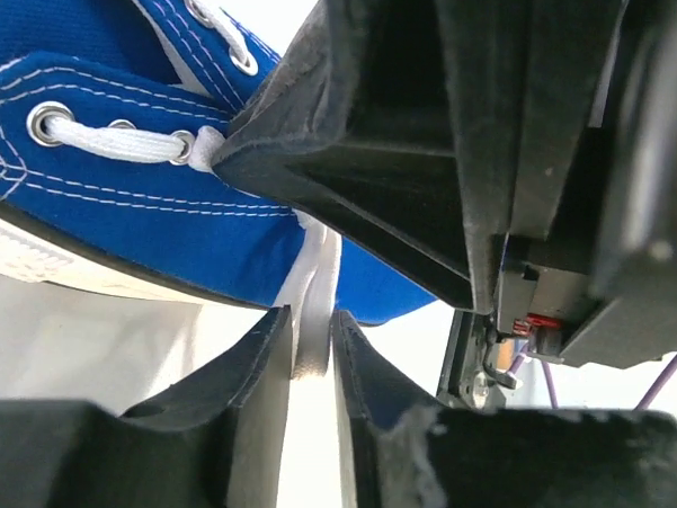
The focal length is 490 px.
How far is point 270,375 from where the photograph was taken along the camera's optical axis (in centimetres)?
9.7

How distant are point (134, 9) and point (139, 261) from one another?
0.060m

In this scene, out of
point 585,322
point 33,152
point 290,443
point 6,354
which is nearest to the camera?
point 585,322

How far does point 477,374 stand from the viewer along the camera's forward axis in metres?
0.390

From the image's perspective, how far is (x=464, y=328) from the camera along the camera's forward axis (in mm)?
377

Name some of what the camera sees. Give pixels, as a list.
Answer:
- white lace (317,273)

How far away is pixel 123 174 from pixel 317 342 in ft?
0.223

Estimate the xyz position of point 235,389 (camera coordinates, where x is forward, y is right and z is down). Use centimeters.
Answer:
(8.4, -1.8, 2.3)

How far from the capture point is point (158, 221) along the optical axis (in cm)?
12.7

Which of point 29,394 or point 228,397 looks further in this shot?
point 29,394

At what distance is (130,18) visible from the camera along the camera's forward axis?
0.112 m

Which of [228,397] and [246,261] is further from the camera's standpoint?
[246,261]

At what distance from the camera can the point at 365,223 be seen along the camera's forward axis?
11.6cm

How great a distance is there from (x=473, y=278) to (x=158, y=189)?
84mm

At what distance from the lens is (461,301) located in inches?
4.41

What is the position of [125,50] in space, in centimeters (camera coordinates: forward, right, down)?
(11.2, -4.9, -4.7)

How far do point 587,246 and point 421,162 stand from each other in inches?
1.19

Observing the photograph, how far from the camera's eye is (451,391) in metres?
0.357
